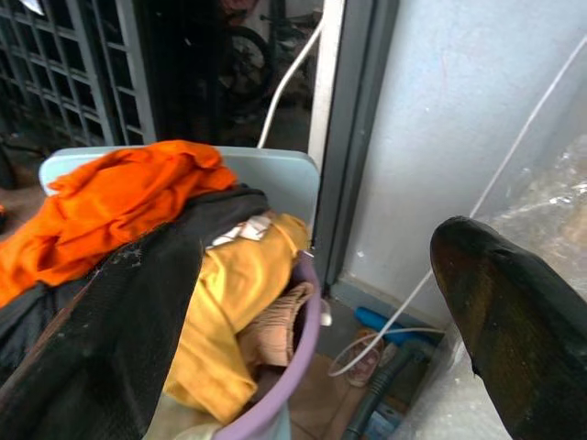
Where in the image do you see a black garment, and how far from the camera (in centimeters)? 101,338, 6 cm
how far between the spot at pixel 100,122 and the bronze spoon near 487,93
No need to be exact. Bronze spoon not found
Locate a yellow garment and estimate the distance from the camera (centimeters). 238,303, 32 cm
